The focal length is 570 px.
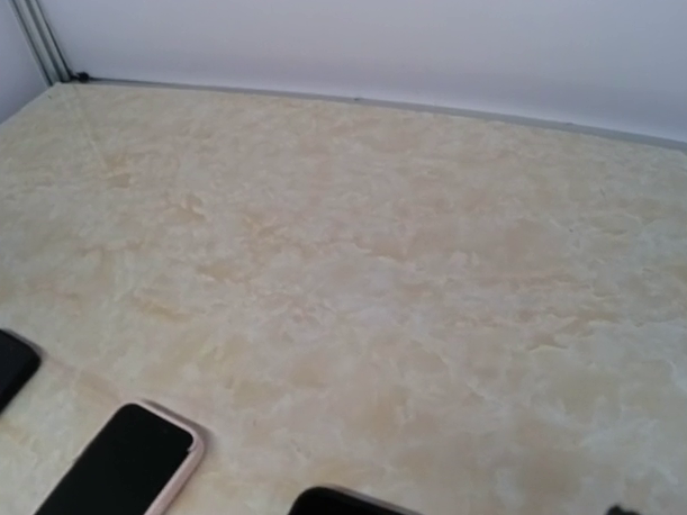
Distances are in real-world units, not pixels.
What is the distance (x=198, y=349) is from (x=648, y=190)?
39.8 centimetres

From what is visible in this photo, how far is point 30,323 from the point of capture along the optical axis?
1.499ft

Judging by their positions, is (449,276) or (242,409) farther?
(449,276)

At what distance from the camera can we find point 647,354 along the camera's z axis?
1.160ft

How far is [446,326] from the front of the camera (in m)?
0.397

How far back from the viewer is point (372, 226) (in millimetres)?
482

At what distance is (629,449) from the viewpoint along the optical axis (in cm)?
31.1

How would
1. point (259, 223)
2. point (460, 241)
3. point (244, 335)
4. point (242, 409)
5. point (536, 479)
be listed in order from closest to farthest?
point (536, 479)
point (242, 409)
point (244, 335)
point (460, 241)
point (259, 223)

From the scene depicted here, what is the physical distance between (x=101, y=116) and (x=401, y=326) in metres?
0.538

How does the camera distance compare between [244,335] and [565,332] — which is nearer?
[565,332]

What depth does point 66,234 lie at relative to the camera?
0.540 metres

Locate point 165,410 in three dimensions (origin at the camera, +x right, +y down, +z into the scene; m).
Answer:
(-0.122, 0.106, 0.378)

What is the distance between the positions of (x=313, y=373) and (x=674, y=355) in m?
0.244

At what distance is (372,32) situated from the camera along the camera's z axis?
593 mm

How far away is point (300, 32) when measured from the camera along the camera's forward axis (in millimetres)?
630

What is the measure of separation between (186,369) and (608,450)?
0.287m

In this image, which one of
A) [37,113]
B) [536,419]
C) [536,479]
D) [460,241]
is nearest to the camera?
[536,479]

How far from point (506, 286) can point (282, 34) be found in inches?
16.09

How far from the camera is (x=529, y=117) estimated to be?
1.907 ft

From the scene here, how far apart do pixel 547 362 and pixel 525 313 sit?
0.144 ft

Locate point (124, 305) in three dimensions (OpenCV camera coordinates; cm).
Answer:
(-18.2, 4.0, 45.7)

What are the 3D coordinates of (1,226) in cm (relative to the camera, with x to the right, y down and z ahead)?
(-37.5, -3.4, 57.2)
